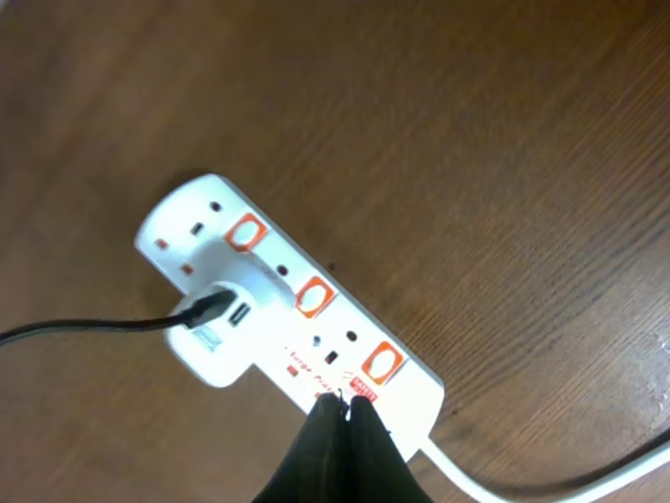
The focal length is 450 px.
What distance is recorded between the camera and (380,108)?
0.283 m

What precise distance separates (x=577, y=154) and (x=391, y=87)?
118 mm

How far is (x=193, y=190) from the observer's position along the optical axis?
11.01 inches

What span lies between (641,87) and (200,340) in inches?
11.35

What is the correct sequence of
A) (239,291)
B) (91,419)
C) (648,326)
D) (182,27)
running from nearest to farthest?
(239,291) → (648,326) → (182,27) → (91,419)

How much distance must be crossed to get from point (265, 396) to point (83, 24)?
0.938 ft

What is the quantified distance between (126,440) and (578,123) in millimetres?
363

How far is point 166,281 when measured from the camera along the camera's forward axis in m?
0.312

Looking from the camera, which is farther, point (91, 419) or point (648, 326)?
point (91, 419)

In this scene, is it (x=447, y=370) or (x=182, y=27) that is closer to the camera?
(x=447, y=370)

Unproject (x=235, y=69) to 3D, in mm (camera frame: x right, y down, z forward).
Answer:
(-66, -120, 299)

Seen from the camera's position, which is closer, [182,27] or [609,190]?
[609,190]

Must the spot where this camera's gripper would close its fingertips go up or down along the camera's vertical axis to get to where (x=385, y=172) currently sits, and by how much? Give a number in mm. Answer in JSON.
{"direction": "up", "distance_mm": 84}

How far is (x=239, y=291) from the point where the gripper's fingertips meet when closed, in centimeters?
15.3

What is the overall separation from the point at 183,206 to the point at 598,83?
0.258m

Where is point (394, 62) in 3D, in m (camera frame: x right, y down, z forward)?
(0.037, -0.118, 0.280)

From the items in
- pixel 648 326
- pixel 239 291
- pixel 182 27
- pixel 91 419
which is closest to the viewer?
pixel 239 291

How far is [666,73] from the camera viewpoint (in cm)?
25.3

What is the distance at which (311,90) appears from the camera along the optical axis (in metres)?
0.290

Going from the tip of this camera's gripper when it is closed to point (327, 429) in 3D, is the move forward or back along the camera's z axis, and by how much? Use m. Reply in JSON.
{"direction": "back", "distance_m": 0.020}

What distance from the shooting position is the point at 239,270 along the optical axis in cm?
24.7

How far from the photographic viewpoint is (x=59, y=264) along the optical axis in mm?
327

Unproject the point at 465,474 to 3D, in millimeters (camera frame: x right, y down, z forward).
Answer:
(82, 139, 280)

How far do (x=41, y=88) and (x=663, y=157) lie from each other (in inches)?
16.15

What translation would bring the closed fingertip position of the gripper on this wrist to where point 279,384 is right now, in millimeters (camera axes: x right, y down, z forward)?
(-35, 45, 178)

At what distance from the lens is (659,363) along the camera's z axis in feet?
0.849

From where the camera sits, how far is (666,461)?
25.7 centimetres
